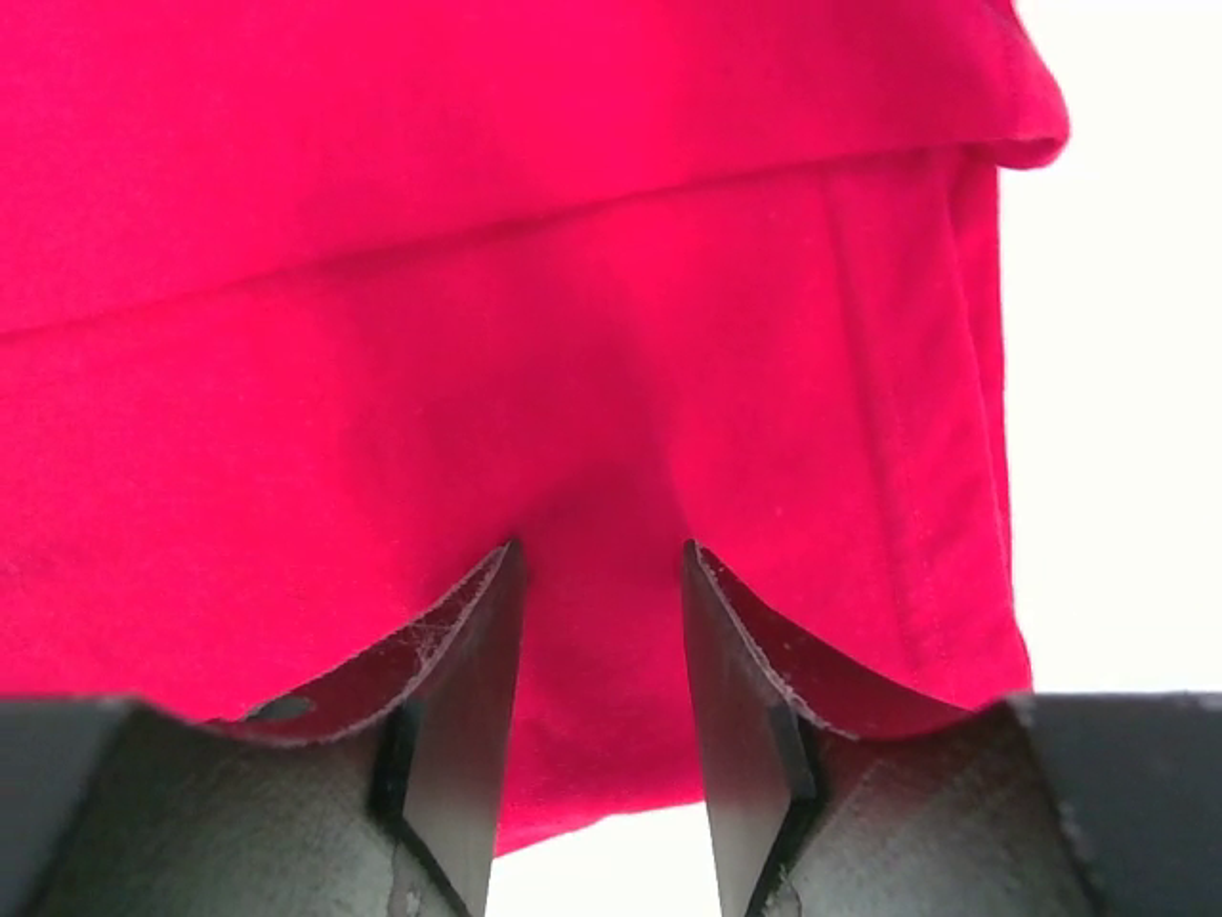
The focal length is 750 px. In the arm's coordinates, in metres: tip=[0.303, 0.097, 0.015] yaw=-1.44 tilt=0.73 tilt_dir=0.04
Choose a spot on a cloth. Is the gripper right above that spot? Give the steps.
Cloth: pixel (388, 287)
Spot straight below the gripper: (597, 561)
Offset right in the image ~ -0.038 m
Offset up in the image ~ 0.053 m
Image right, in the arm's axes = (cos(yaw), sin(yaw)) = (cos(-1.44), sin(-1.44)) = (0.130, -0.991)
Image up, in the arm's axes = (-sin(yaw), cos(yaw)) = (0.991, 0.130)
Move = offset right * image right + offset up * image up = -0.038 * (0.130, -0.991) + 0.053 * (0.991, 0.130) = (0.048, 0.045) m
Goal = tip + move = (0.303, 0.097) + (0.048, 0.045) = (0.351, 0.142) m
Length of the move = sqrt(0.048**2 + 0.045**2) = 0.066 m
Lined up (within 0.02 m)? 0.066 >= 0.02, so no
